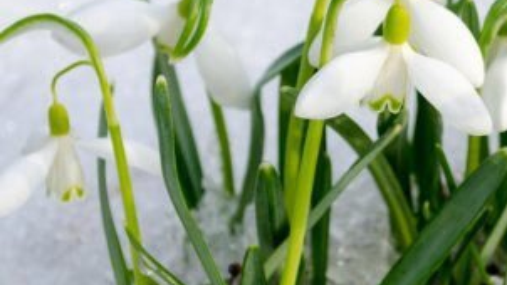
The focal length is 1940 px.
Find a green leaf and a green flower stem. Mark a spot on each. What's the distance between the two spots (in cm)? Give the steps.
Green leaf: at (192, 222), depth ≈ 39.6 cm
Green flower stem: at (224, 148), depth ≈ 46.9 cm
Offset across the image ≈ 1.2 cm
Depth offset = 46.9 - 39.6 = 7.3 cm
Straight-line distance = √(offset across the image² + depth offset²) = √(1.2² + 7.3²) = 7.4 cm
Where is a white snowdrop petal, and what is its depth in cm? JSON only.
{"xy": [116, 24], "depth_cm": 40.3}
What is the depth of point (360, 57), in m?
0.367
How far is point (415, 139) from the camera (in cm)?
43.8
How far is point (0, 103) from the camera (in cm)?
55.9
